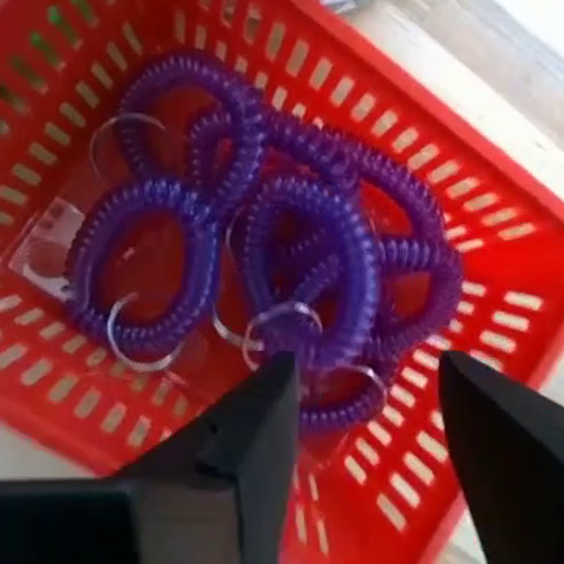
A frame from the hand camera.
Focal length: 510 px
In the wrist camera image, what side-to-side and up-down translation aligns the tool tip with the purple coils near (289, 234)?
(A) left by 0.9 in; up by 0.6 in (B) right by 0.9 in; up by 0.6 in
(A) left by 0.9 in; up by 0.6 in
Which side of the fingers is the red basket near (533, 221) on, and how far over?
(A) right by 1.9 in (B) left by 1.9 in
(A) right by 1.9 in
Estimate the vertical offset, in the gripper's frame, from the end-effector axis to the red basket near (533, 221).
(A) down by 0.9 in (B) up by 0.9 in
(B) up by 0.9 in
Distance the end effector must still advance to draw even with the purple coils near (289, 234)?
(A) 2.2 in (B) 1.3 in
(A) 2.2 in
